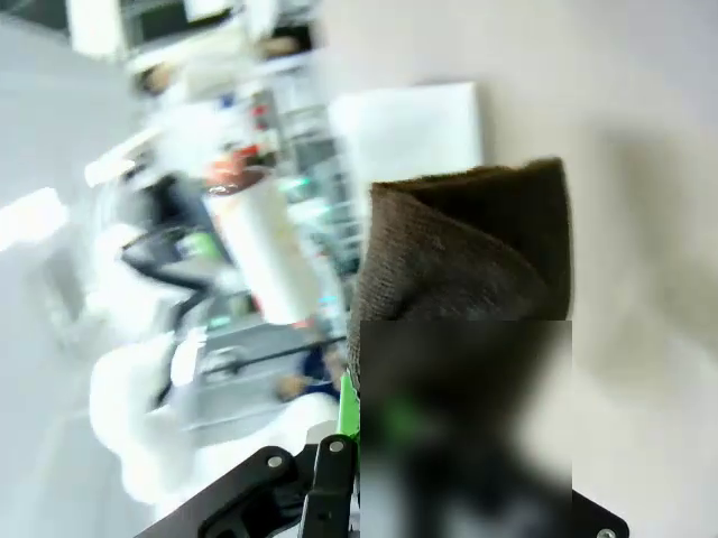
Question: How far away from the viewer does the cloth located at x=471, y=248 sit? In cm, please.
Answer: Approximately 12.6cm

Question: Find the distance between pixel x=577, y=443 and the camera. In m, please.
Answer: Approximately 0.269m

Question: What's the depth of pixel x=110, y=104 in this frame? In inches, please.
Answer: Approximately 136.0in

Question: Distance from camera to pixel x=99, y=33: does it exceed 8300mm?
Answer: No

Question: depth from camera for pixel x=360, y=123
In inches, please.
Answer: Approximately 13.1in

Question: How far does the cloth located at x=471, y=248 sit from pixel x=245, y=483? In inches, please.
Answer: Approximately 3.7in

